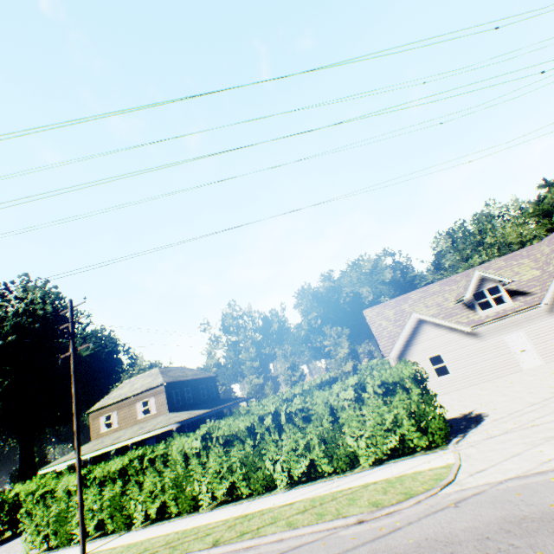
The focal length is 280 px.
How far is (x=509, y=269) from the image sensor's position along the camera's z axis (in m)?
22.1

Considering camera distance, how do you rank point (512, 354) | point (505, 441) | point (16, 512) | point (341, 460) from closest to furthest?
point (505, 441)
point (341, 460)
point (512, 354)
point (16, 512)

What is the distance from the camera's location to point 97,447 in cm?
2648

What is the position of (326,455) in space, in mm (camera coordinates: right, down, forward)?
(2047, 7351, 11391)

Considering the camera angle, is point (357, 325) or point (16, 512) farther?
point (357, 325)

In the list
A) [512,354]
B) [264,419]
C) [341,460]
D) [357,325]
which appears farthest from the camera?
[357,325]

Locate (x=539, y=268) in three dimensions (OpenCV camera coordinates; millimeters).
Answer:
(19517, -611, 20578)

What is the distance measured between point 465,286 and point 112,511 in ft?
82.2

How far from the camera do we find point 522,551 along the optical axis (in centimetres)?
481

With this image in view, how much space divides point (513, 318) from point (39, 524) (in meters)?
30.5

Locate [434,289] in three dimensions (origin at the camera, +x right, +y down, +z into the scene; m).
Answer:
(13.88, 1.10, 24.34)

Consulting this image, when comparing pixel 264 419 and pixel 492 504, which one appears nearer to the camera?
pixel 492 504

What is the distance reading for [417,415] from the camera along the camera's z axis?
10.6 meters

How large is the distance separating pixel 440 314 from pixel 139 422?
3015 centimetres

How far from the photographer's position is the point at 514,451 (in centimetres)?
811

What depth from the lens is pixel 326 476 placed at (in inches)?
450

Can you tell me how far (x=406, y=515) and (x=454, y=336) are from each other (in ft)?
50.7

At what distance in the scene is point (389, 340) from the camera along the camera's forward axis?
2136 cm

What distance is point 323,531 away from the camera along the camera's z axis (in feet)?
25.0

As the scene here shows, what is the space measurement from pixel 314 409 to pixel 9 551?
22.4 metres

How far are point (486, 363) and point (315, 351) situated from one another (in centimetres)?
4595

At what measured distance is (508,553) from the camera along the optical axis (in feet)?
16.0

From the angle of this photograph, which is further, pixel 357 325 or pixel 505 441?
pixel 357 325
